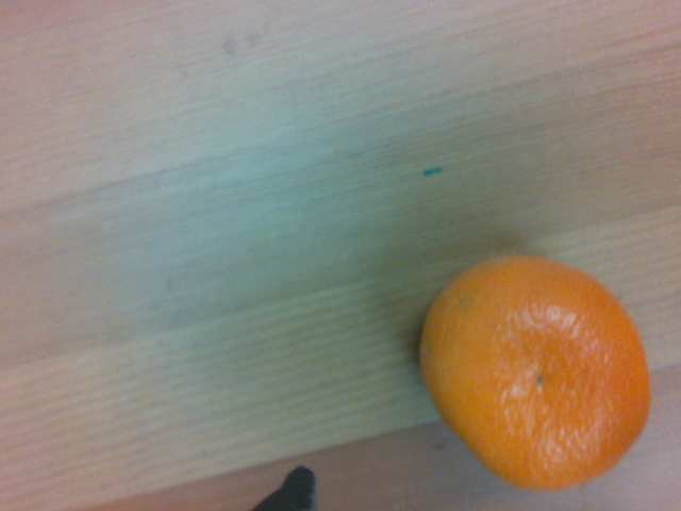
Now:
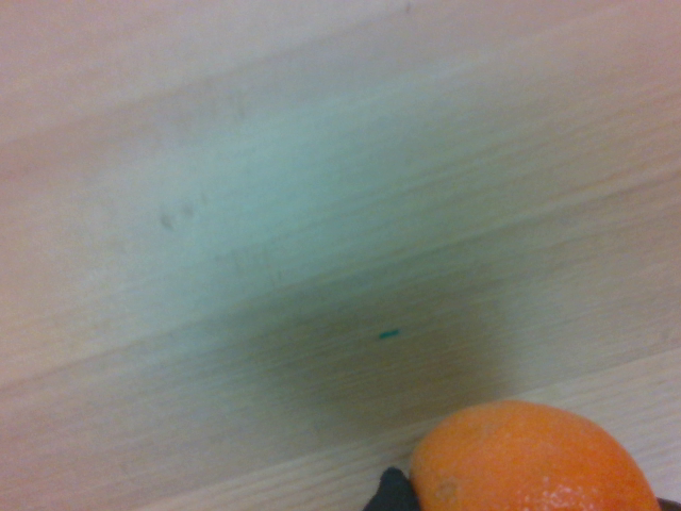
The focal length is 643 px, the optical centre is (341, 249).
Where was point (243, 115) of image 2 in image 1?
out of view
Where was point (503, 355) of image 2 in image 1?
[540, 198]
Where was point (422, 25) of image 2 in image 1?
out of view
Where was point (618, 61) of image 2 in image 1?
out of view
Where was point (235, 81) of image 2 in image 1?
out of view
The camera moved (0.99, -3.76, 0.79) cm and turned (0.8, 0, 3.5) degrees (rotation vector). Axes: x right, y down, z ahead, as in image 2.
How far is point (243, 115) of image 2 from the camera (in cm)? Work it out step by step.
Same point in image 1: out of view, so can't triangulate
Depth: about 14.2 cm
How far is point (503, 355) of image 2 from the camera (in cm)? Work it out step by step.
Same point in image 1: (540, 198)
Lens distortion: small
Without the rotation = (540, 198) rotated by (-0.8, 0, -3.5) degrees = (537, 195)
Disparity in y = 195 - 355 = -160 px
Pixels from centre = 195 - 249 = -54 px
Depth = (focal length * move down - pixels from centre * move ahead) / disparity = (643 * (-3.76) - (-54) * 0.79) / (-160) = (-2417.68 - (-42.66)) / (-160) = -2375.02 / (-160) = 14.8 cm
